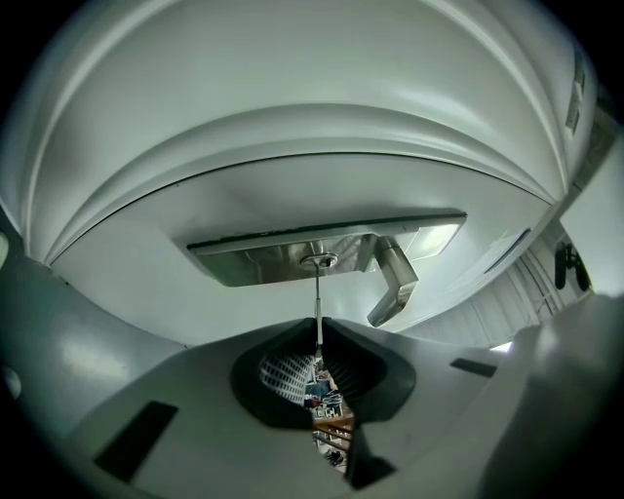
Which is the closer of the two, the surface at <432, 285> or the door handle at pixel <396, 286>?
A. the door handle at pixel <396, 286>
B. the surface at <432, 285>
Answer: A. the door handle at pixel <396, 286>
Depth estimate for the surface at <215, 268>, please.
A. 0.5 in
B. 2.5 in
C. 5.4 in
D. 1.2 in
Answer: C. 5.4 in
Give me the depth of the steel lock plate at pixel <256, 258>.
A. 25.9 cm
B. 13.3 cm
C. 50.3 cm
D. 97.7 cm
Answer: B. 13.3 cm
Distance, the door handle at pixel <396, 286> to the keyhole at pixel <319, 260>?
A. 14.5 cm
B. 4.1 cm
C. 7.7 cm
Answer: C. 7.7 cm
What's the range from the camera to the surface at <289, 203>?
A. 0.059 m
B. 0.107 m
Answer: B. 0.107 m
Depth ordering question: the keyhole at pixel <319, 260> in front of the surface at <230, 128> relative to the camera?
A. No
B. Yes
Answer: A. No
